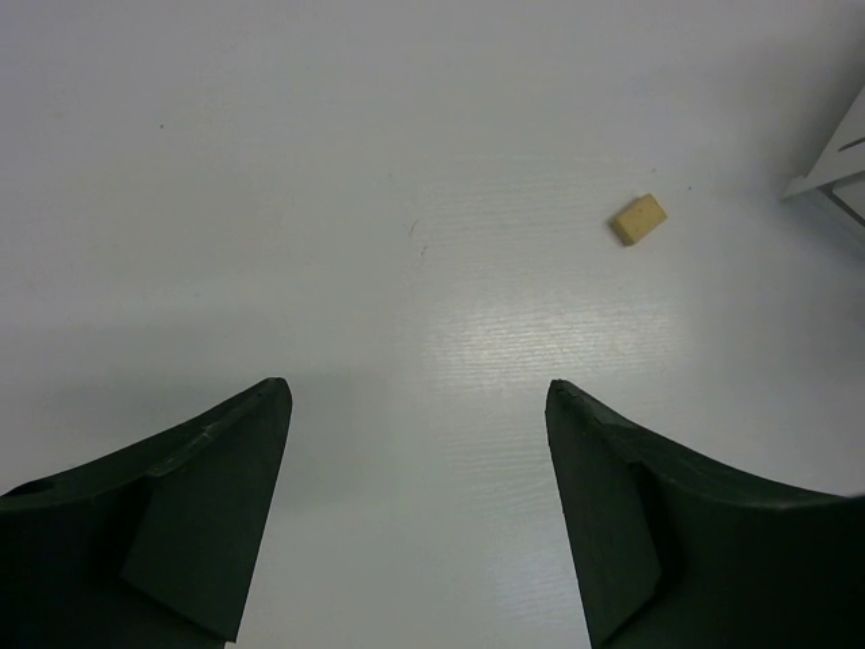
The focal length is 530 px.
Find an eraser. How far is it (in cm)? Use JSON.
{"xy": [638, 218], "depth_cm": 36.3}
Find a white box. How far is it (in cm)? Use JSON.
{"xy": [831, 168], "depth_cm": 35.8}
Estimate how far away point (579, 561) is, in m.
0.12
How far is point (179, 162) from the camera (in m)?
0.34
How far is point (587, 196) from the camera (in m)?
0.37
